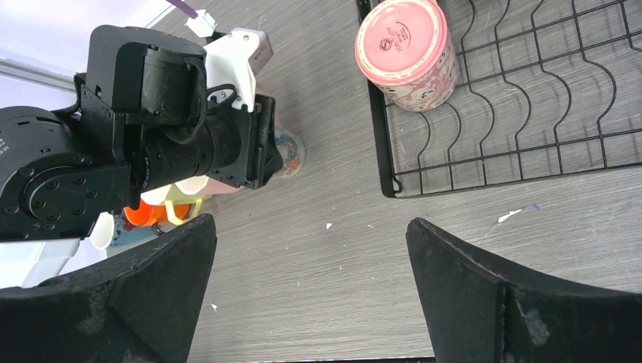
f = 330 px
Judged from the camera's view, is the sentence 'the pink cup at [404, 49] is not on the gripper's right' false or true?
false
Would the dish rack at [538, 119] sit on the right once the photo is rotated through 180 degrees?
no
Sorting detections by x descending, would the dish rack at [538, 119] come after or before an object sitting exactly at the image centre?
before
